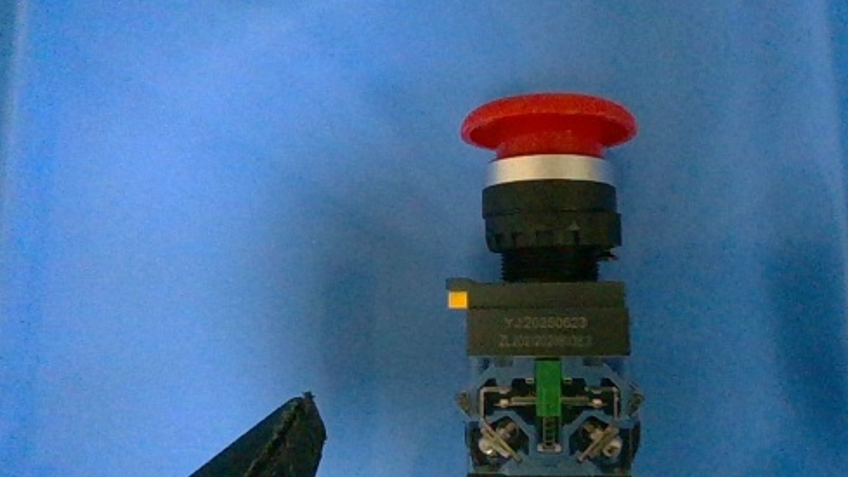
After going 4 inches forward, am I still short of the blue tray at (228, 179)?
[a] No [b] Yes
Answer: a
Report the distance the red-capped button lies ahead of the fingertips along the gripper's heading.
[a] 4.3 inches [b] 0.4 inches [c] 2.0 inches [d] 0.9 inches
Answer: c
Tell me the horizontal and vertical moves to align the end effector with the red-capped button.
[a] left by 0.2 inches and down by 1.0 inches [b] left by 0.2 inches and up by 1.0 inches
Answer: b
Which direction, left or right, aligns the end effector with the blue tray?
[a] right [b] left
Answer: b
